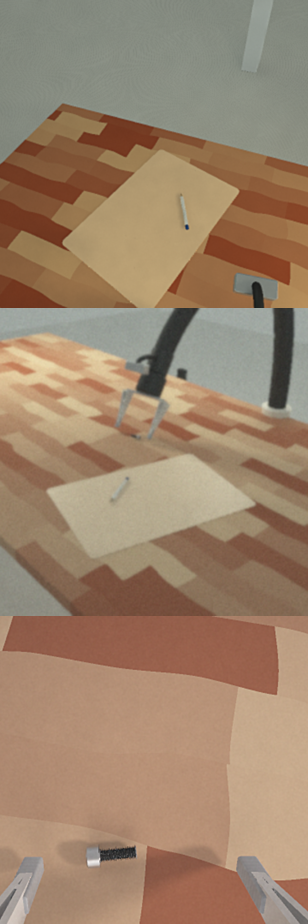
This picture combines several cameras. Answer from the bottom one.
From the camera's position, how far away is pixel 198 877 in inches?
7.12

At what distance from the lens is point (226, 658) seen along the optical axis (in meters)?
0.221

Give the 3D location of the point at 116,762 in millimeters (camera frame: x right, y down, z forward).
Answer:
(-23, -4, 193)

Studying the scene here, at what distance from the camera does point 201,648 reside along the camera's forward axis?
222mm

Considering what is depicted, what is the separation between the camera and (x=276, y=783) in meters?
0.201

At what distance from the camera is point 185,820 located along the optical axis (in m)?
0.188

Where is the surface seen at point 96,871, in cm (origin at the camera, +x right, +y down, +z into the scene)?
(-3.2, 5.7, 17.5)

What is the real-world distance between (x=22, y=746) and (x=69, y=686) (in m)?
0.050

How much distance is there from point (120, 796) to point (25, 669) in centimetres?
10.7

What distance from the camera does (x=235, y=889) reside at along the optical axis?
0.596 feet

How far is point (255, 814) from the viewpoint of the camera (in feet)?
0.638

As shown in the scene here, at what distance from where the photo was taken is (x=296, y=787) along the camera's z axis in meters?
0.202

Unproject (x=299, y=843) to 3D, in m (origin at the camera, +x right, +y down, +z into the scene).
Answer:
(0.083, 0.042, 0.193)

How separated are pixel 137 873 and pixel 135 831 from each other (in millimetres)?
23

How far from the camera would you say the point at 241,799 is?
7.71 inches
